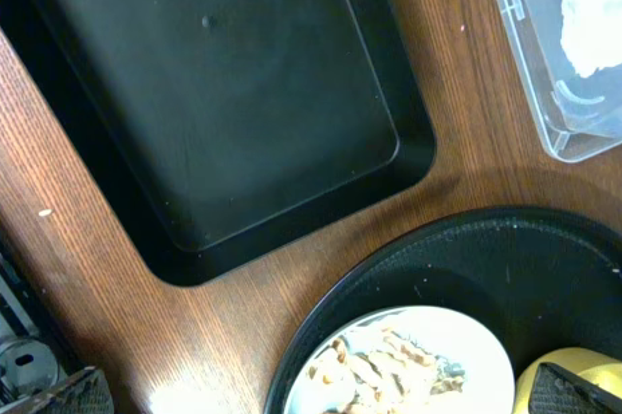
What lateral offset separates the black tray at (235, 99) from the gripper's fingertips, in inches? Just the number. Positive means right.
-2.2

How far to go forward till I'm level with the black tray at (235, 99), in inches? Just the number.
8.4

Should the gripper go up or down in the onboard camera view so it's aimed squarely at the black tray at (235, 99)?
up

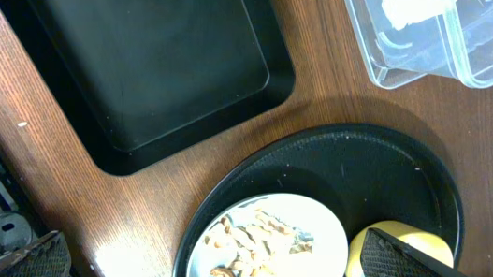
What lateral offset separates the black tray at (153, 44) from the gripper's fingertips, in inches? Just the number. Count right as positive.
-2.3

How far to go forward till I'm level with the black tray at (153, 44), in inches? Just the number.
8.4

Should the gripper go up or down in the onboard camera view so it's aimed squarely at the black tray at (153, 44)?
up

